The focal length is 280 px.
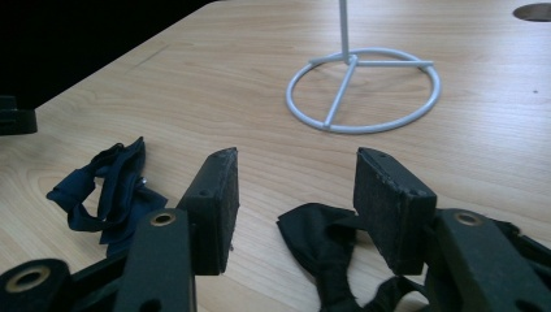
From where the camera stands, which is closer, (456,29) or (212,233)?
(212,233)

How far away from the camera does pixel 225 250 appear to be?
0.08m

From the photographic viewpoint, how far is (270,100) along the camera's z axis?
28.1 centimetres

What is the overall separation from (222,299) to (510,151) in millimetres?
200

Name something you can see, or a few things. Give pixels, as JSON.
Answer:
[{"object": "black bow tie", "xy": [321, 245]}, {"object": "dark blue bow tie", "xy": [107, 195]}]

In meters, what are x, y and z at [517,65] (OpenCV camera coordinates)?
(0.208, -0.077, 0.240)

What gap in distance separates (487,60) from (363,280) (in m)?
0.24

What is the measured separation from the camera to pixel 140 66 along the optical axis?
42.5 centimetres

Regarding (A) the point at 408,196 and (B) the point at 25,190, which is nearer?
(A) the point at 408,196

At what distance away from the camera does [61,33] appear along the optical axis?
651mm

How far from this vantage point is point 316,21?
402 mm

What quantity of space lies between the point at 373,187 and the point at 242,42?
368 mm

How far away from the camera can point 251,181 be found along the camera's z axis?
0.21 metres

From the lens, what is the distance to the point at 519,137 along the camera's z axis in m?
0.19

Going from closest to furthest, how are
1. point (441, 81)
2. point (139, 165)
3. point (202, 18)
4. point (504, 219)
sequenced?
point (504, 219) → point (139, 165) → point (441, 81) → point (202, 18)

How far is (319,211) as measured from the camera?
0.530 ft

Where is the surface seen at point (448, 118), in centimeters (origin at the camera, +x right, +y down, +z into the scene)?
(13.2, -2.8, 21.3)

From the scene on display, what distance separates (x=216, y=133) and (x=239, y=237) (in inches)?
4.54
